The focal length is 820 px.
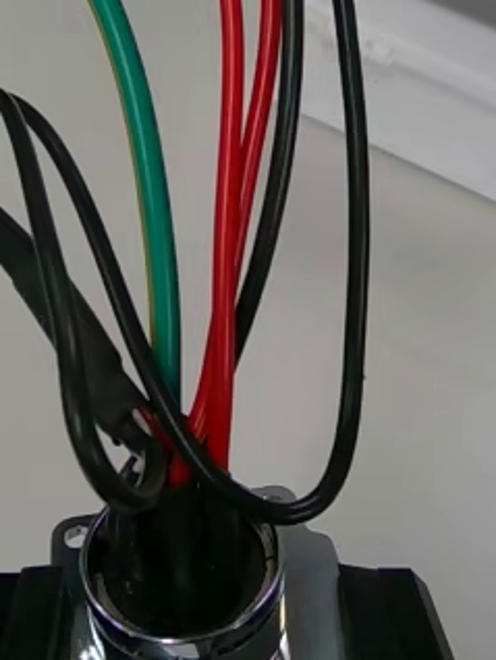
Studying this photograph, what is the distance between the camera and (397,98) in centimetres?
50.9

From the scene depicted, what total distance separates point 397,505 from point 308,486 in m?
0.048

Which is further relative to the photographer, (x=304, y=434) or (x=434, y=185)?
(x=434, y=185)

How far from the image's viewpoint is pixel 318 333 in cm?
47.9

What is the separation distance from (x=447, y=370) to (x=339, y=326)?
0.222ft

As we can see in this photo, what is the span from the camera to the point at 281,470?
1.433 feet

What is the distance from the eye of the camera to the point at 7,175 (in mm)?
487

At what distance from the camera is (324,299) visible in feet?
1.609

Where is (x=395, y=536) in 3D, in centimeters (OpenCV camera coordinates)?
(7.5, 10.4, 43.4)

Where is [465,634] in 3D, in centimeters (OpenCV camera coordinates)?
(10.6, 14.7, 41.9)

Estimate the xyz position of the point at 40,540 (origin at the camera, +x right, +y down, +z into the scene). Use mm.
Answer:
(-98, 99, 397)

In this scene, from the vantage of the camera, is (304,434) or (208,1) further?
(208,1)

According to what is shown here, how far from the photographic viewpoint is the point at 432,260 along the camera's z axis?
52.2 centimetres

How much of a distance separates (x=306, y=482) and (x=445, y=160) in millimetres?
242

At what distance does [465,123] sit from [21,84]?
29.1 centimetres

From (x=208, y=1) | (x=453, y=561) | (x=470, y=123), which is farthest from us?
(x=208, y=1)

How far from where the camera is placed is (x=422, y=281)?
512 millimetres

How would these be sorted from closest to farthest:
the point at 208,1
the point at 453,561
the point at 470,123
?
the point at 453,561 < the point at 470,123 < the point at 208,1

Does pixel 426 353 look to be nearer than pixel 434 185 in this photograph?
Yes

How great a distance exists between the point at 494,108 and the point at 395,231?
9.8 cm

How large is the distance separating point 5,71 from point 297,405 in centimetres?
29.5

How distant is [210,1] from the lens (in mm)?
599

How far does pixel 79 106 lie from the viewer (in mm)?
525
